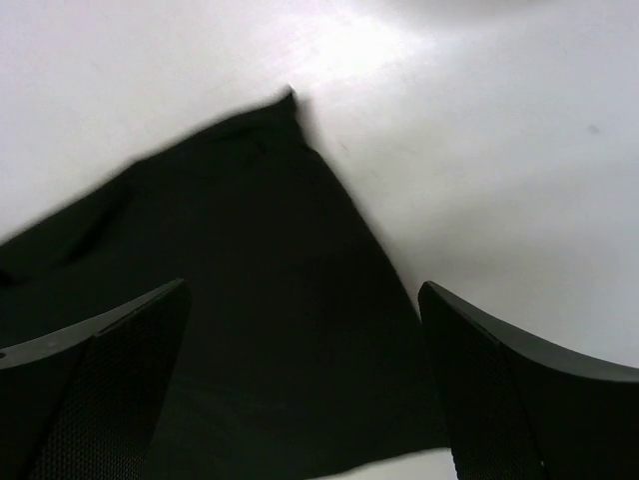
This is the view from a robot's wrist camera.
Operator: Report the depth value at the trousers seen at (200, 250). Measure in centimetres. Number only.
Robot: 28.0
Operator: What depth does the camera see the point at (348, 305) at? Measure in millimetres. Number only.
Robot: 264
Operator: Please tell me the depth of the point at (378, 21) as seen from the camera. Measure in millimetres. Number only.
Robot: 231
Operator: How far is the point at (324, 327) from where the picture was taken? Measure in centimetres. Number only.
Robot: 27.2
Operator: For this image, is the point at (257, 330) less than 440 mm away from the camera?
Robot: Yes
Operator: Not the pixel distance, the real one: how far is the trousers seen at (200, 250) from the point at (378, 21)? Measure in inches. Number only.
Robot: 7.4
